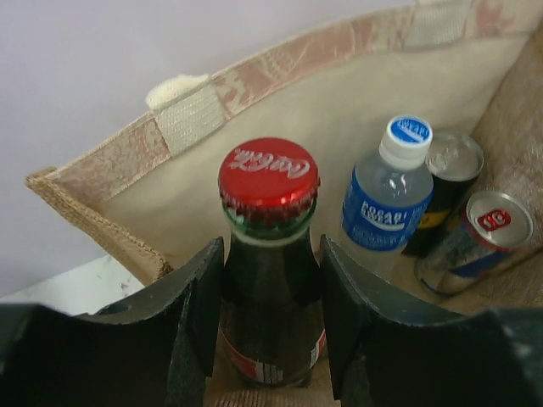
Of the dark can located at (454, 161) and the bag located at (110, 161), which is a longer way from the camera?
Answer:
dark can
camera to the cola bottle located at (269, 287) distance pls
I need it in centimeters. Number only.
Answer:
11.4
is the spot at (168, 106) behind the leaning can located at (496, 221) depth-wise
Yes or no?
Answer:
no
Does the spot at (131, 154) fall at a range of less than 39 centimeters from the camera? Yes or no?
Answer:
yes
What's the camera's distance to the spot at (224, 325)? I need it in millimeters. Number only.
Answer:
134
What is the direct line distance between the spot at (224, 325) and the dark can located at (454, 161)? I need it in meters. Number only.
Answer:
0.236
